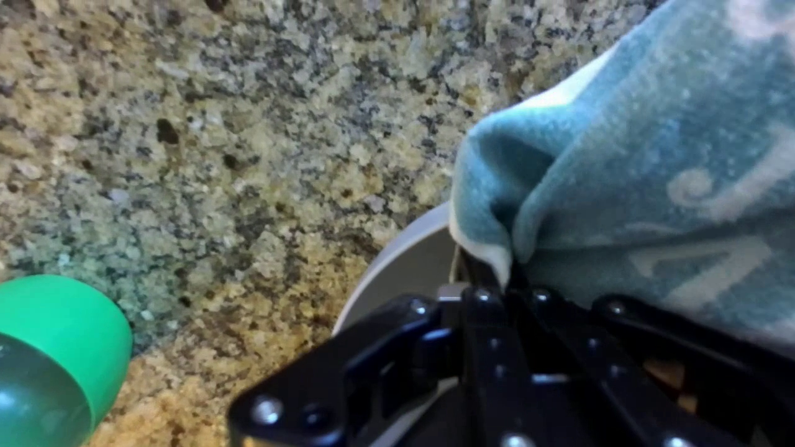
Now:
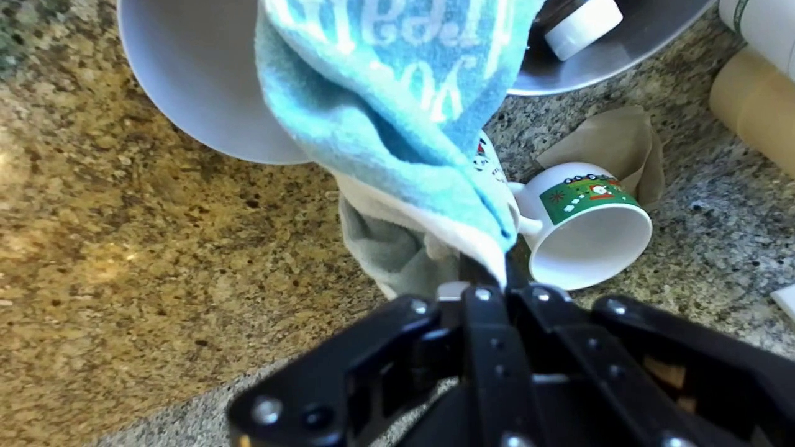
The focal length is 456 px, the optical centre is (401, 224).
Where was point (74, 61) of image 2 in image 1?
[247, 324]
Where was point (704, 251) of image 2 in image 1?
out of view
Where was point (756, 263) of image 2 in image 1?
out of view
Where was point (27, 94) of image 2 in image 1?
[185, 361]
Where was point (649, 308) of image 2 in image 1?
on the gripper
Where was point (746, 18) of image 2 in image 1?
out of view
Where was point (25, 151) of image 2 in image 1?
[170, 423]
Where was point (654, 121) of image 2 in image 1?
out of view
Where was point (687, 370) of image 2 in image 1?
on the gripper
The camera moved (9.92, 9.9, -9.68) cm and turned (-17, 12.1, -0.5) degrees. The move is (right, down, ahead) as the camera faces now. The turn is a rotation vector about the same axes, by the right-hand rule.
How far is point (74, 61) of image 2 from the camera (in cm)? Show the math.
Same point in image 1: (247, 324)
Lens distortion: small
Corrected for the turn = (247, 324) rotated by (17, -12.1, 0.5) degrees = (133, 188)
Disparity in y = 188 - 61 = 127 px
Pixels from centre = 188 - 224 = -36 px
Depth = (focal length * move down - pixels from centre * move ahead) / disparity = (456 * 9.9 - (-36) * (-9.68)) / 127 = (4514.4 - 348.48) / 127 = 4165.92 / 127 = 32.8 cm
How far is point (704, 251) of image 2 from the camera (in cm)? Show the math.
Same point in image 1: out of view, so can't triangulate
Depth: about 48.3 cm
